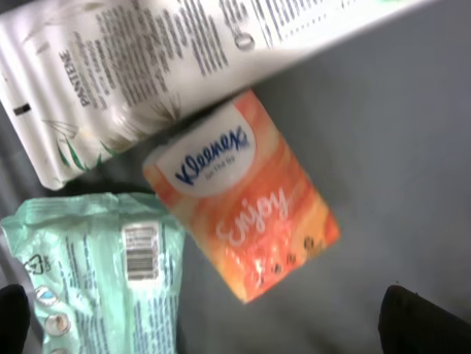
(1) If the pale green packet at (97,243) were pushed farther away from the gripper in the camera view, which side of the gripper would it end up on, right or left? Return JSON.
Solution: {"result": "left"}
(2) If I nudge the pale green packet at (97,243) horizontally to decrease its separation from the gripper, does it move left or right? Return JSON.
Solution: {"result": "right"}
